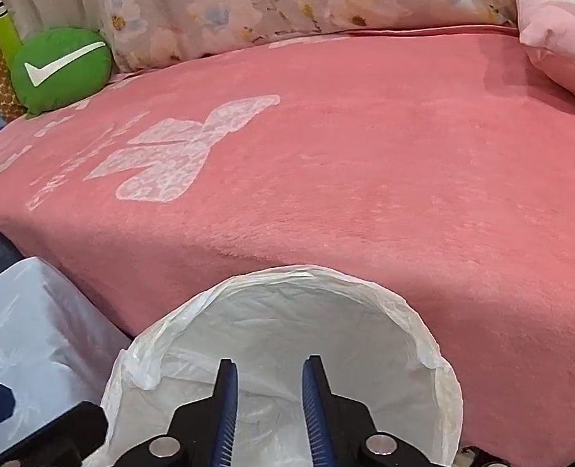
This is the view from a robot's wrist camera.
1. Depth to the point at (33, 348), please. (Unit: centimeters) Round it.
It's roughly 33 cm from the lens.
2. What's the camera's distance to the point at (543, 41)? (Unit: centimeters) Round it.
Somewhere near 34 cm.
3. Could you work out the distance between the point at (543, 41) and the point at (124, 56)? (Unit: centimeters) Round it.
I'd say 114 cm.
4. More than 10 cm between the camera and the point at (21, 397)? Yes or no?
yes
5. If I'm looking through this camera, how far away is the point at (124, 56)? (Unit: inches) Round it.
Close to 42 in.
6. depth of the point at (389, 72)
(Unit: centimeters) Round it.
Close to 56 cm.
